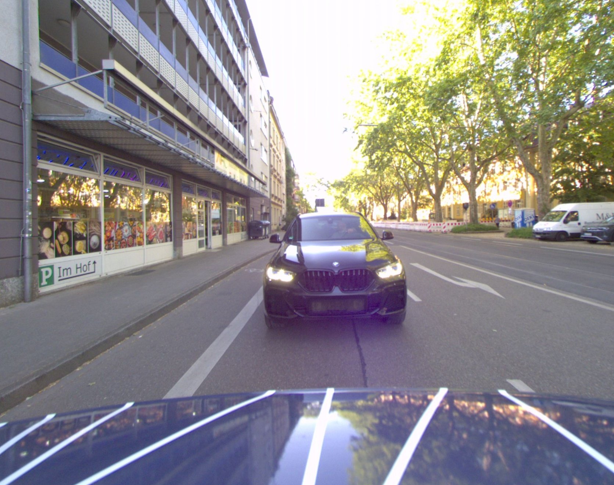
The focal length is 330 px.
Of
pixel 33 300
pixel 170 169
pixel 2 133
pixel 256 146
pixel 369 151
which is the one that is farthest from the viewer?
pixel 369 151

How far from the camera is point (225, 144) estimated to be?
20733 millimetres

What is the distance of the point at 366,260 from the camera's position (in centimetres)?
458

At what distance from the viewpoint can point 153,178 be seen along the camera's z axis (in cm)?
1131

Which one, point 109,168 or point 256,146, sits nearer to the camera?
point 109,168

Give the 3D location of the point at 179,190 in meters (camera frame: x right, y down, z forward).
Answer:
(-4.57, -1.94, 12.52)

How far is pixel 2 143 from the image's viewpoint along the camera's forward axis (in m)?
5.60

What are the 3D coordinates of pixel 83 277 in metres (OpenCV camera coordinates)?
(-4.80, 0.74, 7.75)

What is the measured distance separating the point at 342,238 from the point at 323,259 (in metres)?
1.96

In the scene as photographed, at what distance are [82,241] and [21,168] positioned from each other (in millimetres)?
2199

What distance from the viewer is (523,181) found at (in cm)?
4187

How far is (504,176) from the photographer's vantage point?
46.4m

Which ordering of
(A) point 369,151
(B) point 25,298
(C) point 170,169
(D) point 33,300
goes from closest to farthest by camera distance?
(B) point 25,298, (D) point 33,300, (C) point 170,169, (A) point 369,151

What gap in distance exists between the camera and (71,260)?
735 cm

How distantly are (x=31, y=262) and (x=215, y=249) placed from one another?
10.8 meters

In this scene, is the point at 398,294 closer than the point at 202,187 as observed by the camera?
Yes

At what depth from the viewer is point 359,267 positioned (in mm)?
4293

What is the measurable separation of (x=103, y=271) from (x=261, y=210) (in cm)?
2241

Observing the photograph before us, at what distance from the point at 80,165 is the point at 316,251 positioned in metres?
6.46

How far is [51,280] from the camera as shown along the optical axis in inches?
270

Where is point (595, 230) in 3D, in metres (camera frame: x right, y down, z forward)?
(15.32, -0.60, 16.58)

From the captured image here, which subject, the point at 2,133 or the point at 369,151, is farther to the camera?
the point at 369,151

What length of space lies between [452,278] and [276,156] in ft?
121
